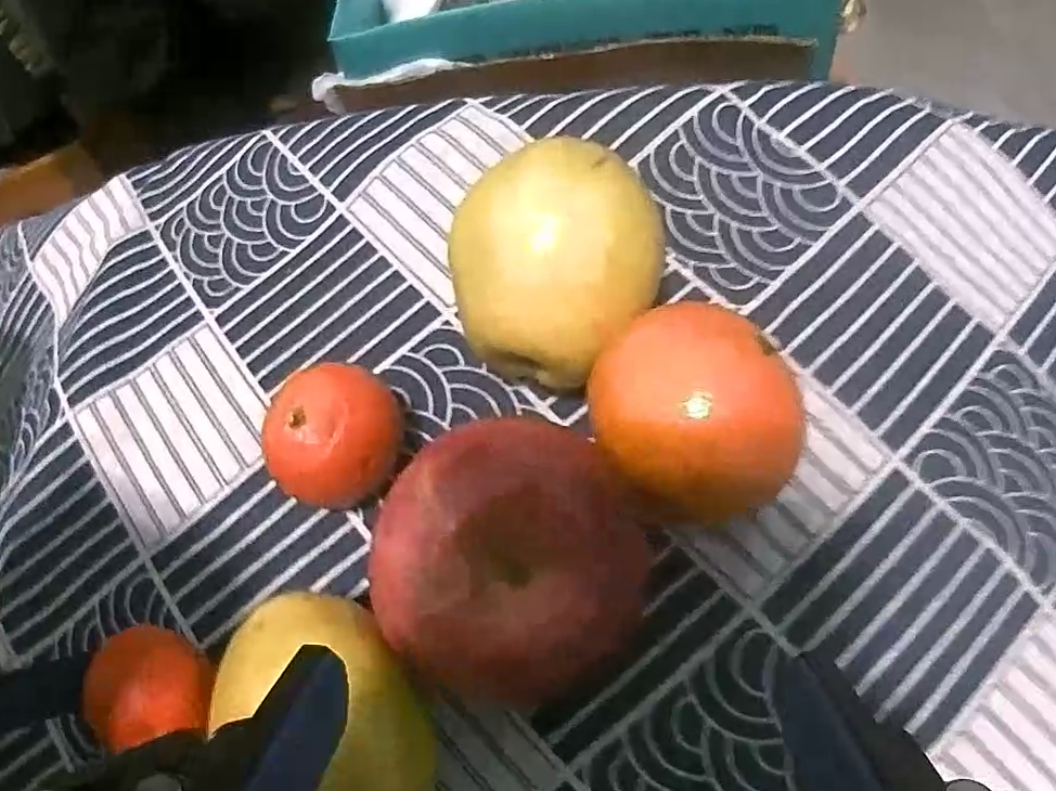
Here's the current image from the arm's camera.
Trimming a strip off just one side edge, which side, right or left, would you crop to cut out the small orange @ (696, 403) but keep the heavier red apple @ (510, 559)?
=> Right.
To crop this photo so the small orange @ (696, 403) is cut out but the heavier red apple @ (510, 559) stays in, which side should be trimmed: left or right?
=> Right.
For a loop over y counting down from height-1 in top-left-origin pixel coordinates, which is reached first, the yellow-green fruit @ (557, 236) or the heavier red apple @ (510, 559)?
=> The heavier red apple.
